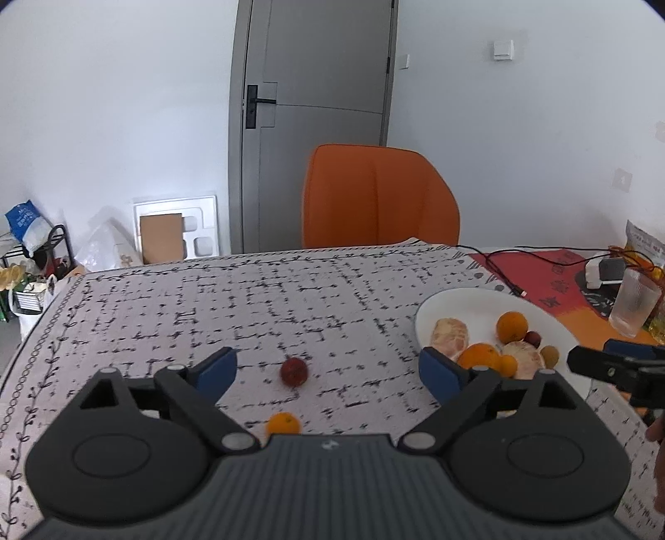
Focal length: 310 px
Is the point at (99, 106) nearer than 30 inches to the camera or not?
no
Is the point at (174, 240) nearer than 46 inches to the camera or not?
no
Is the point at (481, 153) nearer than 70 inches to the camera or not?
yes
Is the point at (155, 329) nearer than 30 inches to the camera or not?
yes
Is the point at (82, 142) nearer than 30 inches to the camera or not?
no
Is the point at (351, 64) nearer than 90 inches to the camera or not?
yes
